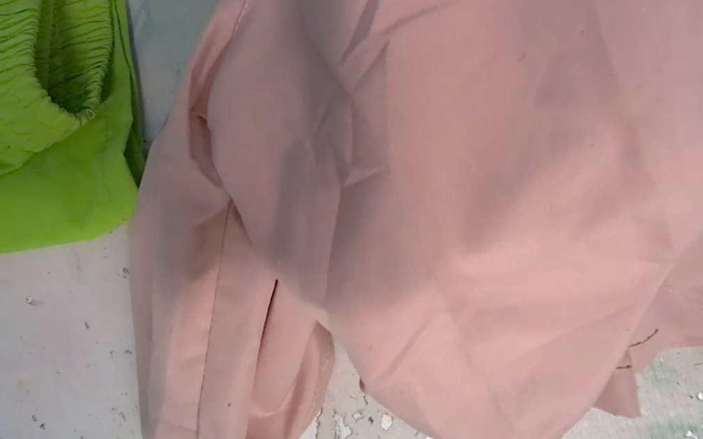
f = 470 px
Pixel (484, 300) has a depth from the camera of 13.9 centimetres.
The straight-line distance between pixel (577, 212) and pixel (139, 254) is 20.5 centimetres.
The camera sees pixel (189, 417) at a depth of 23.7 centimetres.
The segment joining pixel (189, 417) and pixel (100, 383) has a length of 7.8 centimetres.
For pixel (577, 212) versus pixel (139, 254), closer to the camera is pixel (577, 212).
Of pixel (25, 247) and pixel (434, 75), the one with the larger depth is pixel (25, 247).
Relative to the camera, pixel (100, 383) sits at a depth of 28.0 centimetres.
